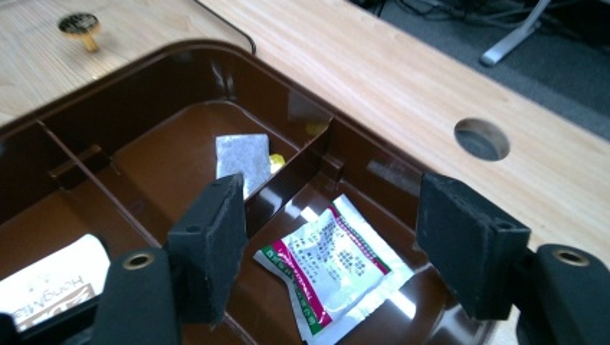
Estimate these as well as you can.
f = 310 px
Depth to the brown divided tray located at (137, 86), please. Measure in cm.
Approx. 21.6 centimeters
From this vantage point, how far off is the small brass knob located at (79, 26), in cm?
Approx. 27.8 centimeters
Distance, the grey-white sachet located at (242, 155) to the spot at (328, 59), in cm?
Approx. 15.8 centimeters
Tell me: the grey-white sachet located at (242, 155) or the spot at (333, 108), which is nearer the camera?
The spot at (333, 108)
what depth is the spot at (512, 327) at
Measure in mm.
Approx. 194 millimeters
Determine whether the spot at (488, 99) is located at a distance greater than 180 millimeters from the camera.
Yes
